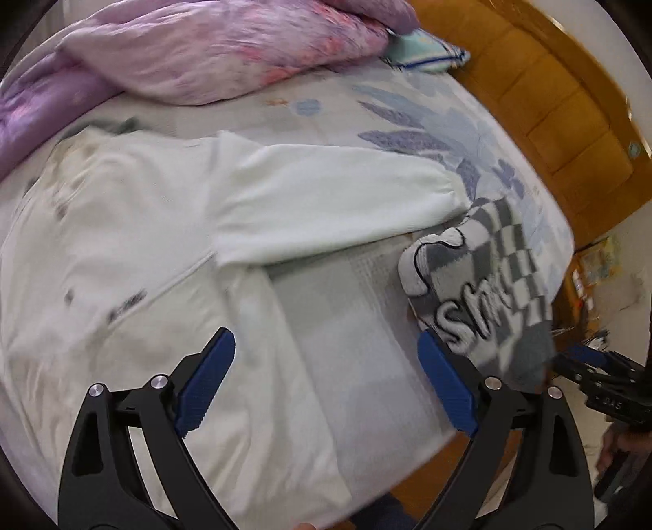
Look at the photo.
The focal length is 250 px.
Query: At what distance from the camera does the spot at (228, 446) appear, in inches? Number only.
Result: 8.8
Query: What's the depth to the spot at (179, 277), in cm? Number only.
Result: 27.7
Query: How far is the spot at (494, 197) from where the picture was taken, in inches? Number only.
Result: 13.7
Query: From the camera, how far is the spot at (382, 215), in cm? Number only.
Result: 37.6
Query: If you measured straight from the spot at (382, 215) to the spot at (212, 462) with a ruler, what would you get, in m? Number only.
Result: 0.422
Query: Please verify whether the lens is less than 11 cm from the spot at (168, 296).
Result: No.
